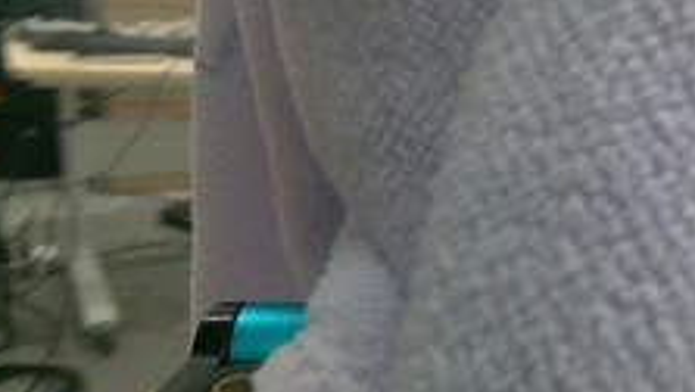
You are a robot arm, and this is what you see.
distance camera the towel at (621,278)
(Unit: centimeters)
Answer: Close to 5.0 cm.
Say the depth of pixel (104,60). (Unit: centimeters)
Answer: Somewhere near 147.5 cm.
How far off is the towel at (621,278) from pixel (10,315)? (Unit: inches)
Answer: They're about 63.7 in apart.
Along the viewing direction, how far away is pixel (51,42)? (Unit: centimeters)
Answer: About 151.6 cm from the camera.
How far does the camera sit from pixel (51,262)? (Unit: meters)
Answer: It's about 1.928 m away.
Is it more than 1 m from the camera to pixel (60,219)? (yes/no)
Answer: yes
